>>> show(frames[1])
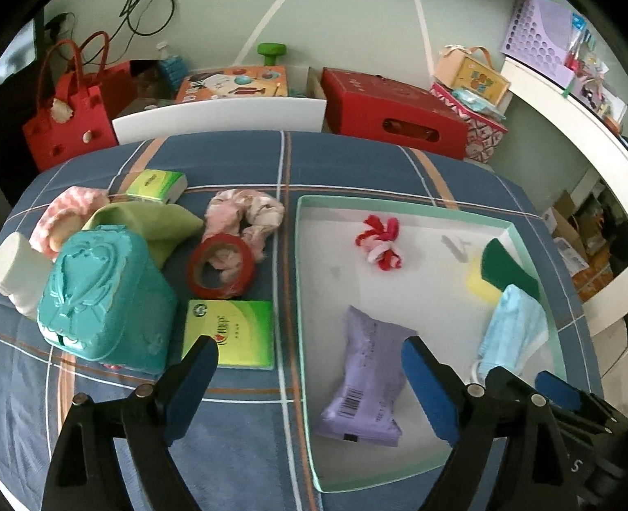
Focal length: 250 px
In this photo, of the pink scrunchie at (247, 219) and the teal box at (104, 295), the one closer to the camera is the teal box.
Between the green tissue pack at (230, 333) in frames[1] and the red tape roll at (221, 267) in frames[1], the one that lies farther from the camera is the red tape roll.
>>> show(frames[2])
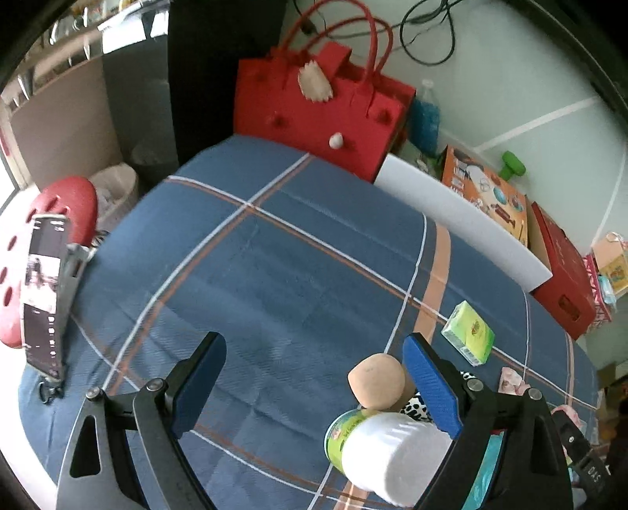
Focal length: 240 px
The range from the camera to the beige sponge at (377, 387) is 17.6 centimetres.
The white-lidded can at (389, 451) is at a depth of 8.8 centimetres.
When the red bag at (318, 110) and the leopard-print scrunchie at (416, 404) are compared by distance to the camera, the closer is the leopard-print scrunchie.
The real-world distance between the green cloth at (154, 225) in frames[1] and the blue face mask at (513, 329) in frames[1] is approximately 31.8 centimetres.
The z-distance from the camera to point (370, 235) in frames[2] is 27.7 centimetres.
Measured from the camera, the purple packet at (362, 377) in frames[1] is 14.3 centimetres away.
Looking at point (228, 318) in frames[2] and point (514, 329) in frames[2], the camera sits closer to point (228, 318) in frames[2].
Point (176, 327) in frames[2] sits 17.7 centimetres from the camera.
